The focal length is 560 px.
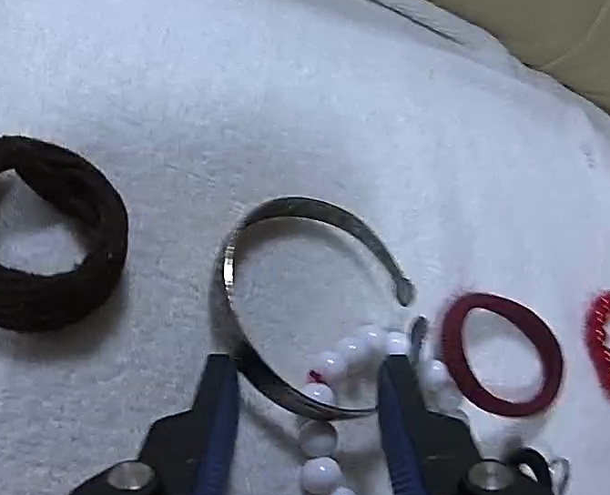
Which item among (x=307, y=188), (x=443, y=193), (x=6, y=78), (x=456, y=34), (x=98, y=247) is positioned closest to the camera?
(x=98, y=247)

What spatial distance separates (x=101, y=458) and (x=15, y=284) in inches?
1.58

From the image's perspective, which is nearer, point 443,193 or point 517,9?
point 443,193

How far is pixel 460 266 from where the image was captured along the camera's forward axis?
0.620ft

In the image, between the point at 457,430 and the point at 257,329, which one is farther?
the point at 257,329

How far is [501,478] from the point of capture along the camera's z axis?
0.252 ft

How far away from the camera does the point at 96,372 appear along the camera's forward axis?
11.4 cm

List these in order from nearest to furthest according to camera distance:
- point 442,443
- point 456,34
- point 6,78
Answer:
1. point 442,443
2. point 6,78
3. point 456,34

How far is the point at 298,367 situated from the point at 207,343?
0.081 feet

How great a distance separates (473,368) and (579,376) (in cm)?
5.8

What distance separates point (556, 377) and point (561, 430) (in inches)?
0.78

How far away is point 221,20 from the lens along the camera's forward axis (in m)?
0.188

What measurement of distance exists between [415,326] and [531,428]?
0.058 m

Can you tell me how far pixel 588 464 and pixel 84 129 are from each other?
201 millimetres

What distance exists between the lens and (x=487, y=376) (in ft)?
0.566

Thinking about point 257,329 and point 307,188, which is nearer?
point 257,329

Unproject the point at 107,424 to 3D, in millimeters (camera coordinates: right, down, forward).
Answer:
(-42, 38, 110)

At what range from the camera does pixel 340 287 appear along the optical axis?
0.158 m

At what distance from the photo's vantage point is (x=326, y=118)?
0.189 meters

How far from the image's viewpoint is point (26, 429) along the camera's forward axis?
0.330 ft

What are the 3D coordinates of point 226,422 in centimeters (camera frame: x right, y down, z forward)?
(-1.5, 3.3, 10.0)

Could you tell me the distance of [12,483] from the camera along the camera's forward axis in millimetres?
94

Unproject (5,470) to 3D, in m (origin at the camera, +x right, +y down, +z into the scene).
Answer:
(-0.060, 0.045, 0.094)
